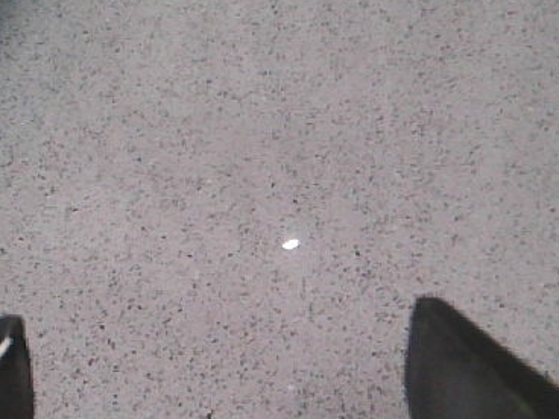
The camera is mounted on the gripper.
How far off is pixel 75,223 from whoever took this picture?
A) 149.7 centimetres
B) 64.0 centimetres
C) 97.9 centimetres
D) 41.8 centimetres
D)
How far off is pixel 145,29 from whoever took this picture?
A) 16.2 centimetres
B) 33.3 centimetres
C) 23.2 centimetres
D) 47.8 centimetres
D)
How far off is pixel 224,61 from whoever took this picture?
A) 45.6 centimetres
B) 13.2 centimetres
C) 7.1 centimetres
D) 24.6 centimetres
A)
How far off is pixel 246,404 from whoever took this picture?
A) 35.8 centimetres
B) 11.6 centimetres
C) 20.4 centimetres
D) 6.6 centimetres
A)
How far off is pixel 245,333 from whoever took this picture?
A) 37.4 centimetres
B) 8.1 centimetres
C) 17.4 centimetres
A)
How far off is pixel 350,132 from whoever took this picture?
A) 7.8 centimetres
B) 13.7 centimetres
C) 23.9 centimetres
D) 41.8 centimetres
D)
